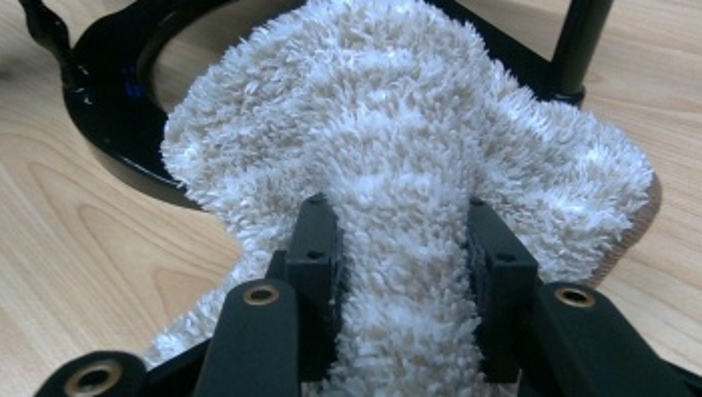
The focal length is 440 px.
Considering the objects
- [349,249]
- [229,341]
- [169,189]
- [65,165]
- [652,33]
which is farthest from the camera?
[652,33]

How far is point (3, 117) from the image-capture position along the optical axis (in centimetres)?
24.9

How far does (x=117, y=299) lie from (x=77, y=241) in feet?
0.131

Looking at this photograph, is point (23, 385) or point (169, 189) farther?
point (169, 189)

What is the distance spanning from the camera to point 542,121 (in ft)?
0.482

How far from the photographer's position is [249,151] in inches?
5.35

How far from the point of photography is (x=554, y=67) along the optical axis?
0.210 metres

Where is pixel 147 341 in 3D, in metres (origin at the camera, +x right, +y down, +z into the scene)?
(-0.073, 0.052, 0.154)

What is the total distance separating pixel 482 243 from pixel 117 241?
0.161 m

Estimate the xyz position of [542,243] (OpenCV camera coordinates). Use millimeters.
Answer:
(52, 12, 117)

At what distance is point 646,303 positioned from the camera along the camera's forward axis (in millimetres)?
153

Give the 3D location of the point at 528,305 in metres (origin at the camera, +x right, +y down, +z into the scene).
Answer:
(0.031, 0.019, 0.076)

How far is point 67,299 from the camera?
6.60 inches

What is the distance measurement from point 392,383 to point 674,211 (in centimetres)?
16.5

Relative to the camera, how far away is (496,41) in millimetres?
246

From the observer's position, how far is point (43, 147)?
0.229m

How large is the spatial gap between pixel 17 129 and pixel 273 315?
25.3 centimetres

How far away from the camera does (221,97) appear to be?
14.6 cm

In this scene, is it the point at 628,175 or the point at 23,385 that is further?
the point at 23,385

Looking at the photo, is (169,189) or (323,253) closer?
(323,253)

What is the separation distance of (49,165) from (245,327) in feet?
0.697

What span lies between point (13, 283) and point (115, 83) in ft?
0.399

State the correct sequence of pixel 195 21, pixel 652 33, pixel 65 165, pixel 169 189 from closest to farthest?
pixel 169 189 < pixel 65 165 < pixel 652 33 < pixel 195 21
